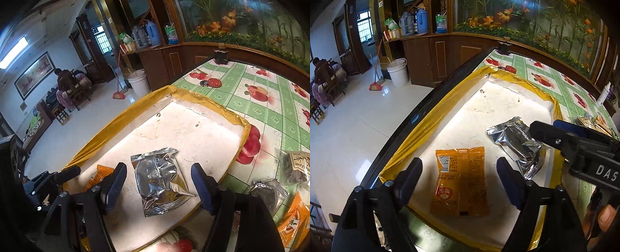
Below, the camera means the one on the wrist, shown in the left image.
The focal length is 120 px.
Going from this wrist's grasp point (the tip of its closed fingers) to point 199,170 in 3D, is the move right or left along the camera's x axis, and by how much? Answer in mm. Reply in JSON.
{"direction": "right", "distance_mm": 35}

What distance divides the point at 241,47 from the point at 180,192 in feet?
3.924

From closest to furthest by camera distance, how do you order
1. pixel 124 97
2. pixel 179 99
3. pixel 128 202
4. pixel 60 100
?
pixel 128 202 < pixel 179 99 < pixel 124 97 < pixel 60 100

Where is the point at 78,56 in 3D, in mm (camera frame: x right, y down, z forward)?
(-3040, -2931, 3090)

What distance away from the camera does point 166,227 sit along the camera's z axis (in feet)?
0.375

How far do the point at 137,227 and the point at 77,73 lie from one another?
4.763 metres

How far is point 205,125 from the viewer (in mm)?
202

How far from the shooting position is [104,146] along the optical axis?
0.216 m

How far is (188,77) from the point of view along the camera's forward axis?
33.0cm

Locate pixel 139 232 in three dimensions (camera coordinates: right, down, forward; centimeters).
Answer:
(-2.5, 12.9, 11.6)

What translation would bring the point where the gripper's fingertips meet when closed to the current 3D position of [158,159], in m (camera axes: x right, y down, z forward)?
(0.000, -0.002, 0.032)

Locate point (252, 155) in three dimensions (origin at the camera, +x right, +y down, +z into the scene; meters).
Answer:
(0.147, 0.035, 0.141)

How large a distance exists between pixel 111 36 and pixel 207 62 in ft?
6.420

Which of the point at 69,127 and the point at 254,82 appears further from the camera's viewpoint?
the point at 69,127

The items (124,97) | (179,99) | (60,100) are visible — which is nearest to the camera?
(179,99)

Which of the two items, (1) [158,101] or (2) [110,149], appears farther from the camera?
(1) [158,101]

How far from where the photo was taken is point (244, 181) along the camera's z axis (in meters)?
0.122

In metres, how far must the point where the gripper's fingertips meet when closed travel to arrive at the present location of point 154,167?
0.027

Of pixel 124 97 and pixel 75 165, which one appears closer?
pixel 75 165

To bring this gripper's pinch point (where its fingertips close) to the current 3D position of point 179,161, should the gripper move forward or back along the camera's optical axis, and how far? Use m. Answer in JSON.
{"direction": "forward", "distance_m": 0.045}

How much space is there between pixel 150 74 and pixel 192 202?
165.8 centimetres

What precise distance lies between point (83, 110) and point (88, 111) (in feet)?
0.965

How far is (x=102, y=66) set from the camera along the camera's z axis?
9.383 feet

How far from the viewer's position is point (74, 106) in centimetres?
260.6

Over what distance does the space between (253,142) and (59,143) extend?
2.739m

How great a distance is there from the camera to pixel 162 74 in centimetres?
137.8

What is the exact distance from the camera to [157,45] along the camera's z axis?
1189 millimetres
